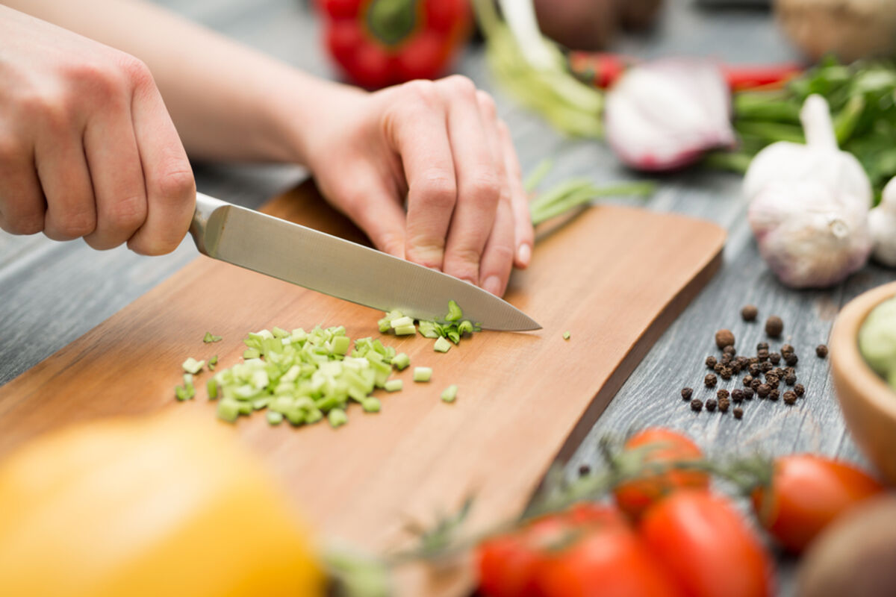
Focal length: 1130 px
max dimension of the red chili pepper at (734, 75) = 138 mm.
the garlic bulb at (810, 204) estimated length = 84 mm.
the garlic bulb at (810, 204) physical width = 54 mm.
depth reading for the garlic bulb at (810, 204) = 497 mm.
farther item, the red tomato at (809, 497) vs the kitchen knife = The kitchen knife.
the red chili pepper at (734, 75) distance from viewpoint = 657 mm.
